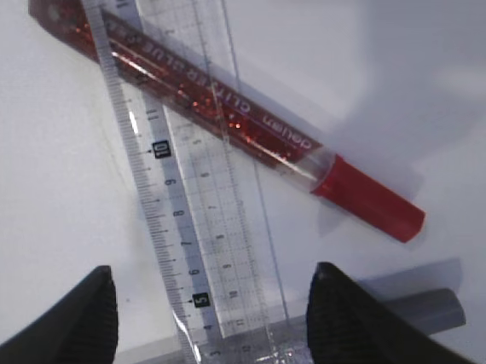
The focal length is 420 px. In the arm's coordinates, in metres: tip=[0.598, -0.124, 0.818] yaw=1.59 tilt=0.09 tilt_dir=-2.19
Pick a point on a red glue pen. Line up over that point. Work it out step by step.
Red glue pen: pixel (214, 106)
Going straight down, the gripper lands at: (212, 259)
Offset right in the picture ≈ 0.000 m
Offset up in the picture ≈ 0.046 m
Picture right, in the arm's axes = (cos(yaw), sin(yaw)) = (cos(1.59), sin(1.59)) = (-0.019, 1.000)
Picture up, in the arm's axes = (-sin(yaw), cos(yaw)) = (-1.000, -0.019)
Move = offset right × picture right + offset up × picture up = 0.000 × (-0.019, 1.000) + 0.046 × (-1.000, -0.019) = (-0.046, -0.001) m
Goal = tip + move = (0.598, -0.124) + (-0.046, -0.001) = (0.552, -0.125) m
Distance to move = √((-0.046)² + (-0.001)²) = 0.046 m
Lined up before moving (within 0.02 m)? 0.046 ≥ 0.02, so no
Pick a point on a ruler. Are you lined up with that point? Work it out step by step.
Ruler: pixel (183, 170)
Going straight down, the gripper lands at: (212, 259)
Offset right in the picture ≈ -0.008 m
Offset up in the picture ≈ 0.028 m
Picture right, in the arm's axes = (cos(yaw), sin(yaw)) = (cos(1.59), sin(1.59)) = (-0.019, 1.000)
Picture up, in the arm's axes = (-sin(yaw), cos(yaw)) = (-1.000, -0.019)
Move = offset right × picture right + offset up × picture up = -0.008 × (-0.019, 1.000) + 0.028 × (-1.000, -0.019) = (-0.028, -0.009) m
Goal = tip + move = (0.598, -0.124) + (-0.028, -0.009) = (0.570, -0.133) m
Distance to move = √((-0.028)² + (-0.009)²) = 0.029 m
Lined up (within 0.02 m)? 0.029 ≥ 0.02, so no
